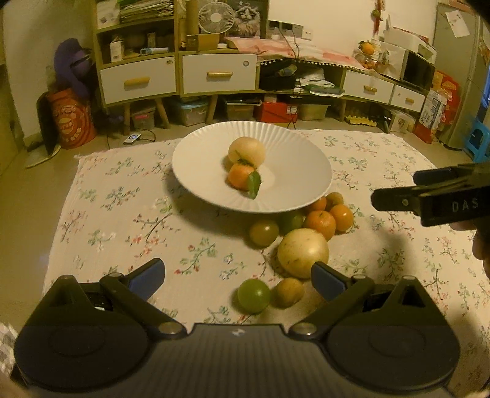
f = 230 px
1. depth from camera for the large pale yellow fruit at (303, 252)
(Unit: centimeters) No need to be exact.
20
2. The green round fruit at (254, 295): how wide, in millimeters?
29
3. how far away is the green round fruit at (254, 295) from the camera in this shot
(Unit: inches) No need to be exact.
7
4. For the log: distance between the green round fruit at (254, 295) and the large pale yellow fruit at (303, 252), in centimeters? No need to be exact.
6
